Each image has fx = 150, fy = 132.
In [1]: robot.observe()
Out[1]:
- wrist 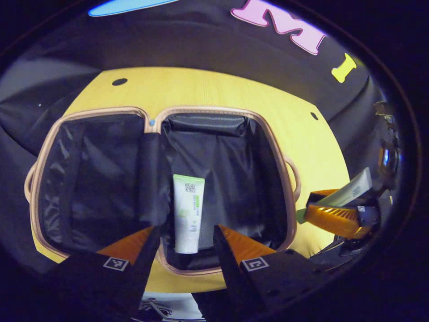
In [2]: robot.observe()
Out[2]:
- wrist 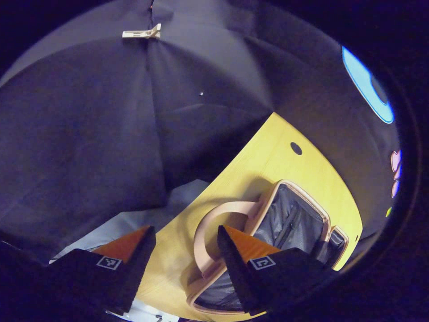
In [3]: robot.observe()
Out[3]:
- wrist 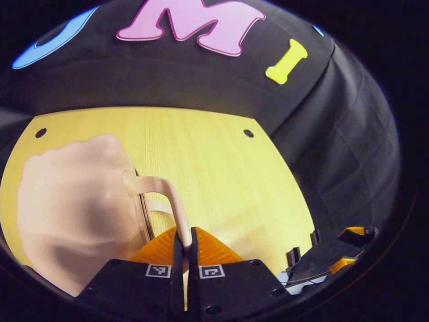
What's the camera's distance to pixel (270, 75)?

41.6 cm.

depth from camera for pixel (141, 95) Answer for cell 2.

29.2 cm.

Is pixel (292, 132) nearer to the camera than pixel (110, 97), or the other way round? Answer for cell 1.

Pixel (110, 97).

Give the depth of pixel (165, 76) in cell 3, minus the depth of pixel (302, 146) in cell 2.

-8.8 cm.

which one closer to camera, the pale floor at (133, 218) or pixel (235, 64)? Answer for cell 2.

Pixel (235, 64).

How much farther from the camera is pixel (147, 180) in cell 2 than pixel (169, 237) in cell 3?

37.2 cm.

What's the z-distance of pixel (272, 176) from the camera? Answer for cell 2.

30.8 cm.

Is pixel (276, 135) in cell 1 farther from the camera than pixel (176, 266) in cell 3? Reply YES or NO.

YES.

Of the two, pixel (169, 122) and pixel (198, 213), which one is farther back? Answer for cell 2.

Pixel (169, 122).

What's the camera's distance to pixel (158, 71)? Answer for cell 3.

30.4 cm.

